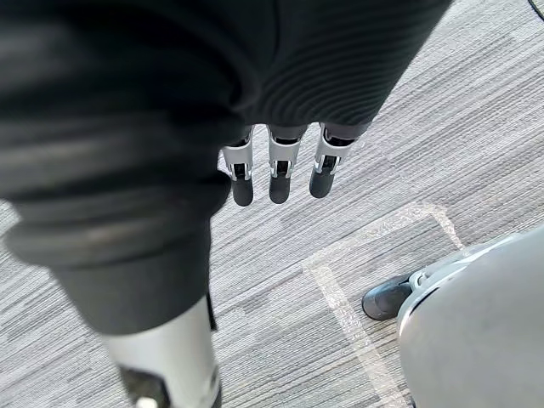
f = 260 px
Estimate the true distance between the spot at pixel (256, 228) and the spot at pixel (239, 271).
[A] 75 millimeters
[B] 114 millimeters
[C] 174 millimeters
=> B
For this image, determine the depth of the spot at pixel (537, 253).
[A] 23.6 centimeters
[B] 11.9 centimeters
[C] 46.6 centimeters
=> B
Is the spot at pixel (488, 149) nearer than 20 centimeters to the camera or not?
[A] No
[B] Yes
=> A
